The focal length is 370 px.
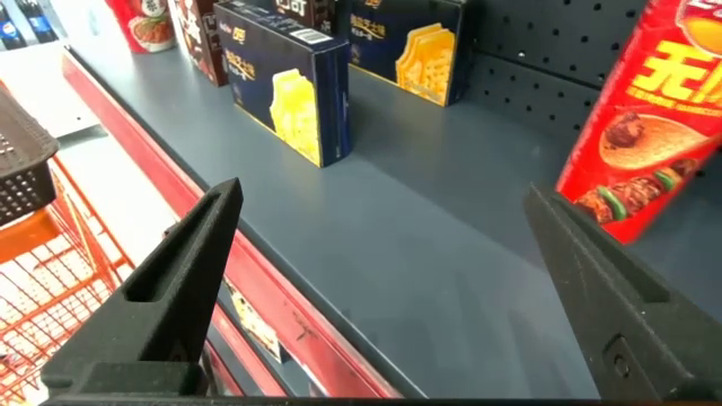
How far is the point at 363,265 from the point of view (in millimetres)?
257

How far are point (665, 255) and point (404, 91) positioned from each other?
275 millimetres

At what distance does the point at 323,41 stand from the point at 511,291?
0.698 ft

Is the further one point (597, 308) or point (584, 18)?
point (584, 18)

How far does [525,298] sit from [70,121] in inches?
84.55

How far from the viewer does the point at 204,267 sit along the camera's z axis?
92 mm

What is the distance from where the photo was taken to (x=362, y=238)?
0.271 m

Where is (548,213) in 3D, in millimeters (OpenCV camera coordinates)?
(54, 4, 106)

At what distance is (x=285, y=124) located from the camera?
1.068 feet

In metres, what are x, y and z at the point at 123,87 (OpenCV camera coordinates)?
(-0.276, -0.132, 0.429)

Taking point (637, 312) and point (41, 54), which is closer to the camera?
point (637, 312)

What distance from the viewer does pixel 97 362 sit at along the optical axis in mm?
62

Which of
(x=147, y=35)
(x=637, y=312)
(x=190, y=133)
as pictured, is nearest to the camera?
(x=637, y=312)

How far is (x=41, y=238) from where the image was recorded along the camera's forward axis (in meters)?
0.525

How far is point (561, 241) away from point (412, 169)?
0.718 feet

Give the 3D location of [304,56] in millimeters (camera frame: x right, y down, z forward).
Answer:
(-39, -100, 257)

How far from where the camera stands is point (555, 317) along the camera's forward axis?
230 millimetres

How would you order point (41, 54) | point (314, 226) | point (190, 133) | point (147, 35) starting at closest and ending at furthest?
1. point (314, 226)
2. point (190, 133)
3. point (147, 35)
4. point (41, 54)

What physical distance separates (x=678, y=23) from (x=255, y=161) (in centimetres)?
29.1

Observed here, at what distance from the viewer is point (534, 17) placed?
0.339 meters

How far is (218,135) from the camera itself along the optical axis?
13.96 inches

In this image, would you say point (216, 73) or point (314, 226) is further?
point (216, 73)

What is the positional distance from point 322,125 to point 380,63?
7.10 inches
